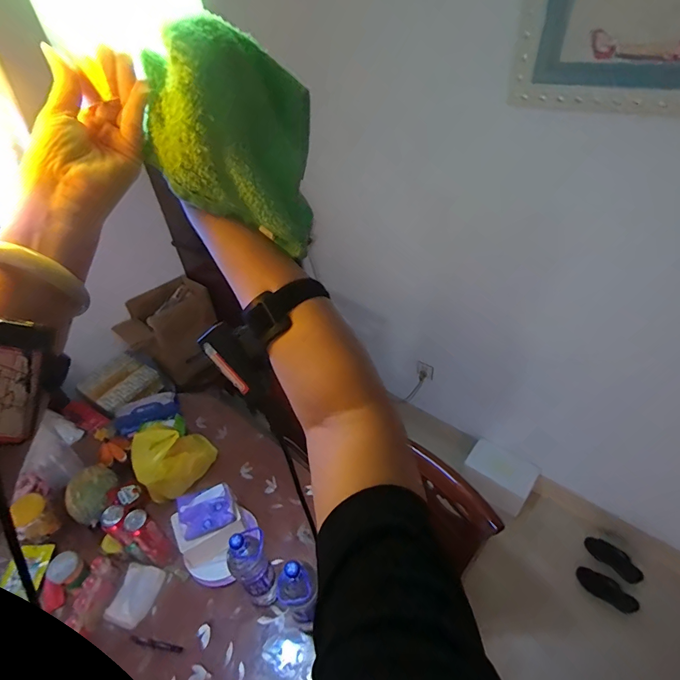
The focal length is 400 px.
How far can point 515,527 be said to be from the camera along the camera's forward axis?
1.82 meters

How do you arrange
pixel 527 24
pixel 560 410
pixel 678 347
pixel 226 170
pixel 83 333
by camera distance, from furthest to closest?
1. pixel 560 410
2. pixel 83 333
3. pixel 678 347
4. pixel 527 24
5. pixel 226 170

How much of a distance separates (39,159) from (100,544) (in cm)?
115.9

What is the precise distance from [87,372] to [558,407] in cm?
204.5

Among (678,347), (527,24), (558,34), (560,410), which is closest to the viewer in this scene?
(558,34)

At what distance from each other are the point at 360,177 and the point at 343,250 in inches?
13.47

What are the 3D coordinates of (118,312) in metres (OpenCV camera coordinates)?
(-0.943, -0.118, 1.683)

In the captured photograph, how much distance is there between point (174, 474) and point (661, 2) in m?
1.60

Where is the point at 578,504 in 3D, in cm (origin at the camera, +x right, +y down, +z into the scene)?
(107.1, 73.9, 177.5)

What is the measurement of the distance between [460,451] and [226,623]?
1294mm

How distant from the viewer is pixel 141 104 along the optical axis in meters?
0.29

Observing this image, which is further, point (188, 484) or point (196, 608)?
point (188, 484)

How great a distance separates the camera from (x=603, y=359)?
1624mm

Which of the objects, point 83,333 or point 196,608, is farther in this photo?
point 83,333

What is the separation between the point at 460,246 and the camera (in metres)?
1.76

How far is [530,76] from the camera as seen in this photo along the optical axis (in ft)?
3.30

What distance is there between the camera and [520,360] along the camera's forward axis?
5.851 ft

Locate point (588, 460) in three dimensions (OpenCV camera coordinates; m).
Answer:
(1.092, 0.532, 1.742)

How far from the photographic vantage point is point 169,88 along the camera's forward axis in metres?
0.27

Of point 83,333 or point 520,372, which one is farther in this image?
point 520,372

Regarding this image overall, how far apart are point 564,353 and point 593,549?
812 mm

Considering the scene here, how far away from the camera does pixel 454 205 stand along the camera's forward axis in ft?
5.53

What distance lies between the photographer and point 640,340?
1.50 m
